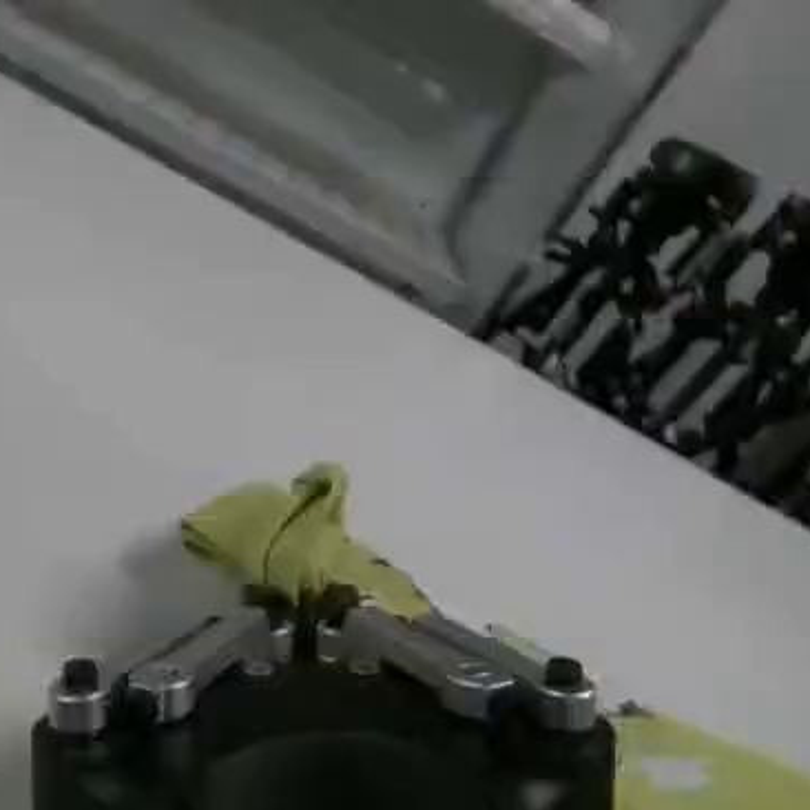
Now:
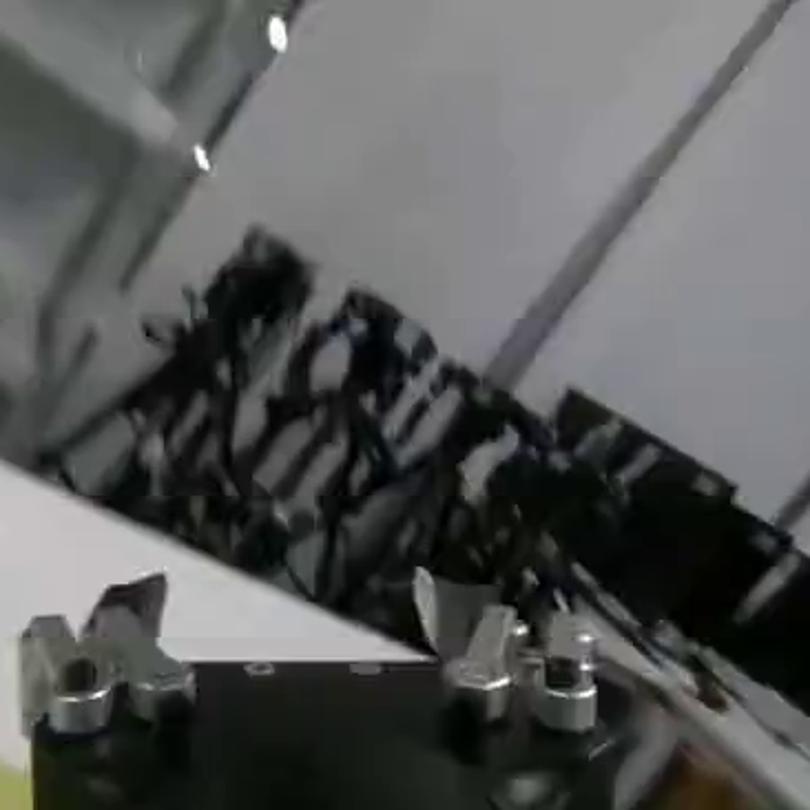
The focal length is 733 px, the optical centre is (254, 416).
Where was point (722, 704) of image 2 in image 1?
out of view
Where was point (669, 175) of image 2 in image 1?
out of view
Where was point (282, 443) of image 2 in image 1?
[684, 361]
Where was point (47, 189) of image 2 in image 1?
[455, 113]
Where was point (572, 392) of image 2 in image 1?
out of view
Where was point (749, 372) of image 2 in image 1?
out of view
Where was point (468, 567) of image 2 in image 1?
out of view
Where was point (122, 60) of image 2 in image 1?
out of view
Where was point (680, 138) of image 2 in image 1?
out of view
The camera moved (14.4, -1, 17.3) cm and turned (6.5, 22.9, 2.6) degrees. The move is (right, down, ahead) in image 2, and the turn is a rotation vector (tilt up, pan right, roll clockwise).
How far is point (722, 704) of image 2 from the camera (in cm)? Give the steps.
In image 1: out of view, so can't triangulate
Estimated depth ≈ 157.8 cm
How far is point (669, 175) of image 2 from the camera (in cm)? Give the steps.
In image 1: out of view, so can't triangulate
Estimated depth ≈ 185.1 cm
